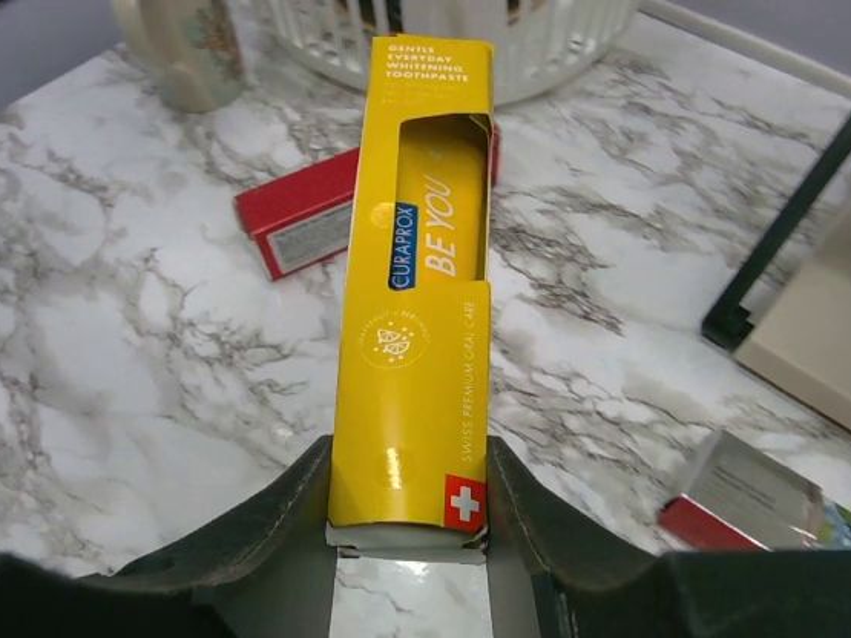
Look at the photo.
Prompt: The red rectangular carton near (302, 230) or the white slatted plastic basket near (537, 52): which one is farther away from the camera? Format: JSON
Response: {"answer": "white slatted plastic basket"}

Prompt: Distance from camera: which is greater, the beige ceramic cup near (180, 45) or the long yellow cardboard toothpaste carton near (408, 292)? Format: JSON
Response: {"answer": "beige ceramic cup"}

Prompt: Would a 7 centimeters slot accommodate the long yellow cardboard toothpaste carton near (408, 292) widthwise? Format: JSON
Response: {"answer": true}

Prompt: Judging from the image, how far is the white slatted plastic basket near (537, 52) from the long yellow cardboard toothpaste carton near (408, 292) (cm)? Format: JSON
Response: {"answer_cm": 41}

